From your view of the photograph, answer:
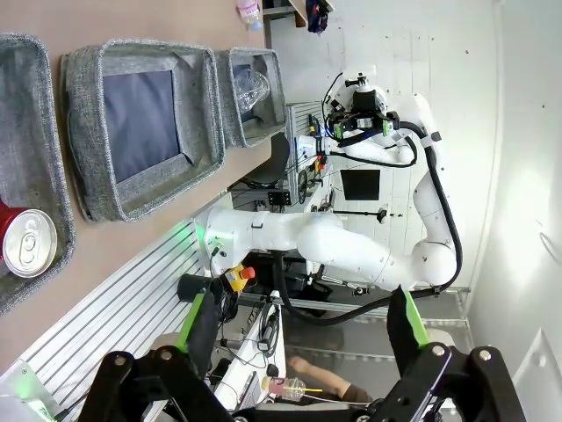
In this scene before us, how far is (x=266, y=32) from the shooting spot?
3.28m

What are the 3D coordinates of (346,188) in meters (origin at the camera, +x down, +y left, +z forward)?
(-0.252, -0.577, 2.873)

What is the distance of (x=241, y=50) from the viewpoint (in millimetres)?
619

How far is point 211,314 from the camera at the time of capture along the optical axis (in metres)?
0.13

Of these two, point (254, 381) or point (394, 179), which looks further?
point (394, 179)

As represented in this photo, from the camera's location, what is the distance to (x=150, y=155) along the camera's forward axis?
486mm

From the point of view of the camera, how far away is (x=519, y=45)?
1.97 metres

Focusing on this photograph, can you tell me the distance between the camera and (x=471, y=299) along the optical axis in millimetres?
3275

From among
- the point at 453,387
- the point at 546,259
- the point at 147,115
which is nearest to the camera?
the point at 453,387

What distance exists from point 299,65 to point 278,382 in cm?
308.7

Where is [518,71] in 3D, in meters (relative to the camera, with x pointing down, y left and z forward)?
(-1.312, -2.137, 2.111)

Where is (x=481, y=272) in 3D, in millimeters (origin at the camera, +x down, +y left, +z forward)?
(635, -2257, 3111)

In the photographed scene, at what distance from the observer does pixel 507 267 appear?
8.108 feet

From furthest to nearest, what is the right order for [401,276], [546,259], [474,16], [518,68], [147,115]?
1. [474,16]
2. [518,68]
3. [546,259]
4. [401,276]
5. [147,115]

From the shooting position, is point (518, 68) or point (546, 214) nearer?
point (546, 214)

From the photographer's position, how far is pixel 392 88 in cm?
296.5

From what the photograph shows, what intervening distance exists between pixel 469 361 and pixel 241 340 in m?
1.04

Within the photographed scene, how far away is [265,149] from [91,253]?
70.1 cm

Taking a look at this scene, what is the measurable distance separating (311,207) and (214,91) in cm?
167.9

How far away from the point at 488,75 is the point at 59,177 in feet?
11.62

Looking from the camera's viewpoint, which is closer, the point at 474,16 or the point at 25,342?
the point at 25,342

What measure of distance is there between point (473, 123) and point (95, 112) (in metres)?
3.42

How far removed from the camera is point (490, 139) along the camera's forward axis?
2.78m
